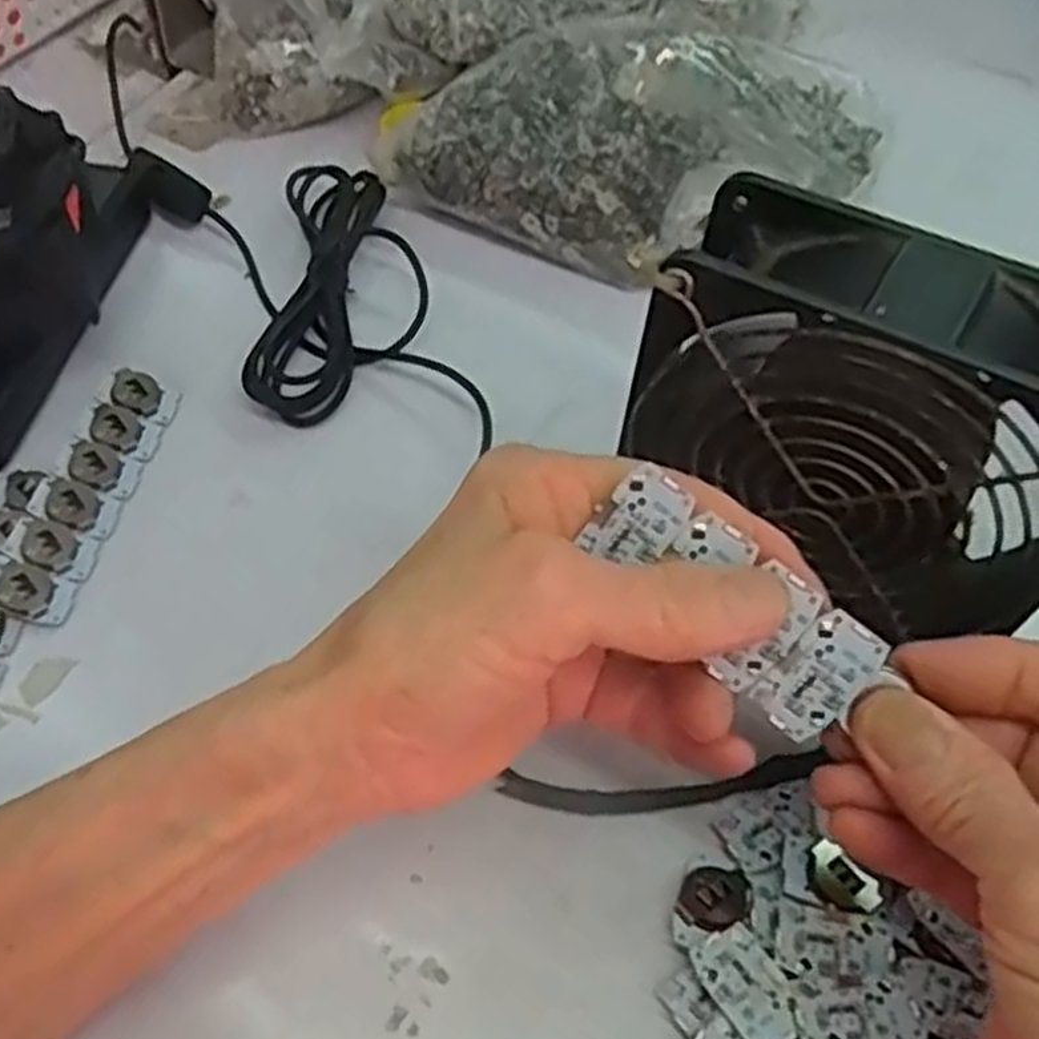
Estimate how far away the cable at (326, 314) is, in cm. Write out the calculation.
Endpoints: (363, 170), (302, 429)
Real size ~ 10.5 cm
Size in pixels = sqrt((363 - 302)**2 + (429 - 170)**2) = 266 px
Focal length ~ 1000 px
Distance from the camera = focal length * real size / size in pixels = 1000 * 10.5 / 266 = 39.5 cm
